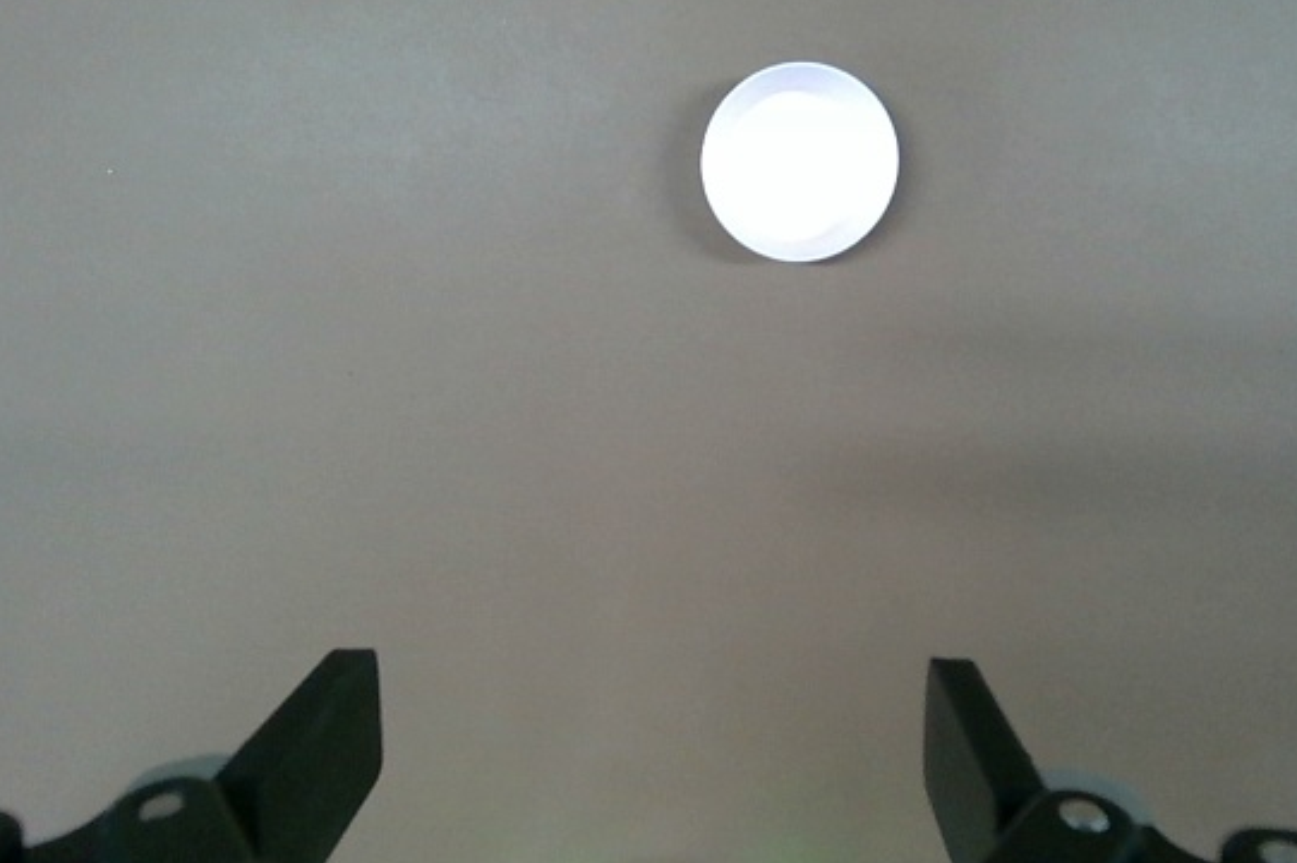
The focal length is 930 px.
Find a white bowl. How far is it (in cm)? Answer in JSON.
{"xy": [799, 159], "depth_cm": 60.4}
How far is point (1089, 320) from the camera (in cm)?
62.0
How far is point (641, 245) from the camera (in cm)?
62.0
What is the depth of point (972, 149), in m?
0.605
